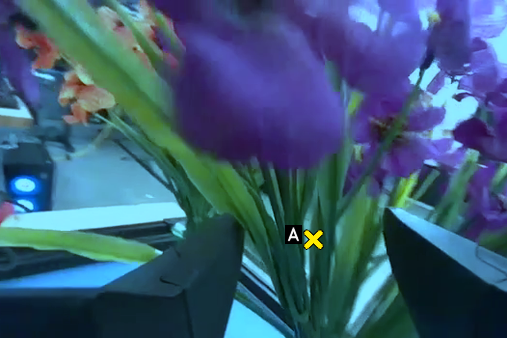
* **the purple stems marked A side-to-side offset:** left: 0.3 cm
